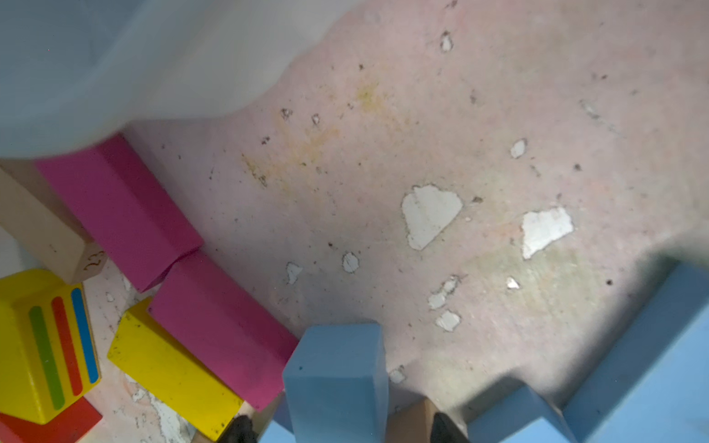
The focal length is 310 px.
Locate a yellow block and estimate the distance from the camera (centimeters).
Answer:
(174,367), 11.7 centimeters

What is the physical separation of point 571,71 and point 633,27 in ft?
0.046

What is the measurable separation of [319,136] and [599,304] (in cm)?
10.0

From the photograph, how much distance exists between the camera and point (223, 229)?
11.3cm

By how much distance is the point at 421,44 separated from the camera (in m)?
0.089

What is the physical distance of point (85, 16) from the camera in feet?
0.336

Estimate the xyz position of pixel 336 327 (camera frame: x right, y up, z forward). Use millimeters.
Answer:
(-7, -38, 113)

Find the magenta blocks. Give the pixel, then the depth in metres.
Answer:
[121,208], 0.106 metres

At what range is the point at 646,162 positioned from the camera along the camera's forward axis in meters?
0.087

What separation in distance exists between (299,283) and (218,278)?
0.031 metres

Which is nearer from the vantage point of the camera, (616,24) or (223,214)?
(616,24)

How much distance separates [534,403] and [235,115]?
0.442ft

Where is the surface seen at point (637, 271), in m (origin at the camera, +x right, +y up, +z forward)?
(0.083, -0.014, 0.093)

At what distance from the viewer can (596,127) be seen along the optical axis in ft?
0.285

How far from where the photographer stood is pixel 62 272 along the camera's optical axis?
0.391ft

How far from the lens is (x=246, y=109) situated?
0.330 ft

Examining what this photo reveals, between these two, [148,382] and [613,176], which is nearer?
[613,176]

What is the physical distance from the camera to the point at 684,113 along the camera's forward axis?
0.083 m
